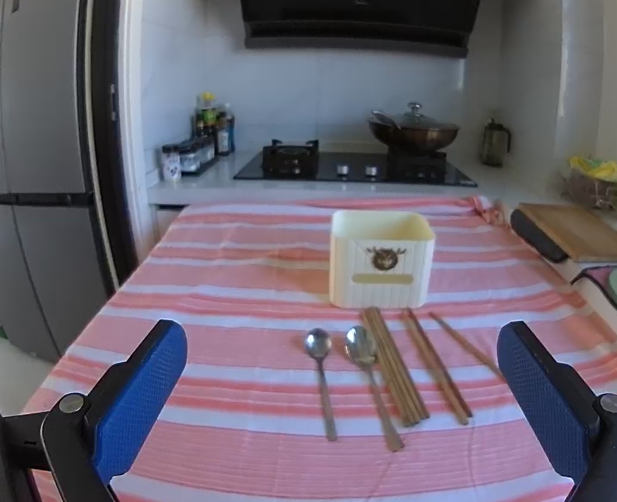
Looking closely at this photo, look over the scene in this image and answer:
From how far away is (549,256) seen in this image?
65.2cm

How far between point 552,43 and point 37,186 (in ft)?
5.746

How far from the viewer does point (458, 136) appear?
4.666 ft

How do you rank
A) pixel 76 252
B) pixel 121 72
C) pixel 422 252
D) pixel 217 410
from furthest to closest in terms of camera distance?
1. pixel 76 252
2. pixel 121 72
3. pixel 422 252
4. pixel 217 410

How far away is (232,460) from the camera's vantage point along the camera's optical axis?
0.333 metres

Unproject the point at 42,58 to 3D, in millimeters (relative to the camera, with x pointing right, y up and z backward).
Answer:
(-833, 551, -794)

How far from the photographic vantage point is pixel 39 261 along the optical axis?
1.092 m

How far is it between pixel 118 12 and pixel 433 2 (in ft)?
3.426

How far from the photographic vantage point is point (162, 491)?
0.288 meters

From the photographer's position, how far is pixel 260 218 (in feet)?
3.048

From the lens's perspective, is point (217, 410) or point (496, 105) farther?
point (496, 105)

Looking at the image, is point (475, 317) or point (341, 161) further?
point (341, 161)

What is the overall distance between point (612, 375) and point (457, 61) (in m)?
1.347

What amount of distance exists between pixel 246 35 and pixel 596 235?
133.3 cm

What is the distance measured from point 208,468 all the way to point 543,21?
1.438 meters

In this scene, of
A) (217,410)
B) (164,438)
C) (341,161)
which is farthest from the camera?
(341,161)

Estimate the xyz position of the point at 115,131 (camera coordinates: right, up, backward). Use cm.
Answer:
(-53.0, 30.8, -86.7)

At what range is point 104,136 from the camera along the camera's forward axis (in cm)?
87.0

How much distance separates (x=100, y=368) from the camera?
43.5 cm

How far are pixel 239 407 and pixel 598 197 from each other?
1.056 metres

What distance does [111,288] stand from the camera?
1093 mm

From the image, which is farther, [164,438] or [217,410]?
[217,410]

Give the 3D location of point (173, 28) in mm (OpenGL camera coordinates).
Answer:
(-469, 724, -1011)
